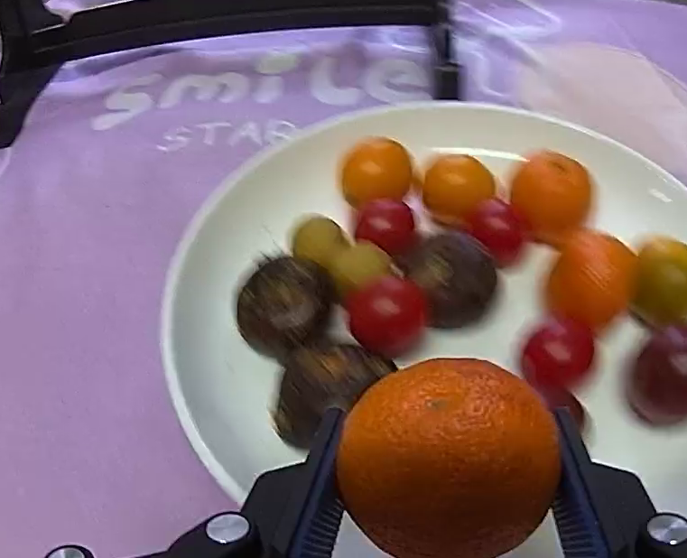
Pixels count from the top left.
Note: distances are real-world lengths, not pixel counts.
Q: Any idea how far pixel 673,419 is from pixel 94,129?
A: Roughly 38.1 cm.
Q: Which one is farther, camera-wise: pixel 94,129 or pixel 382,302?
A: Pixel 94,129.
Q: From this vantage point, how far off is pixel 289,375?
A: Roughly 19.2 cm.
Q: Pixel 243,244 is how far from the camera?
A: Roughly 25.4 cm.
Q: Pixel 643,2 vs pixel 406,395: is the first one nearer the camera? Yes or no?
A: No.
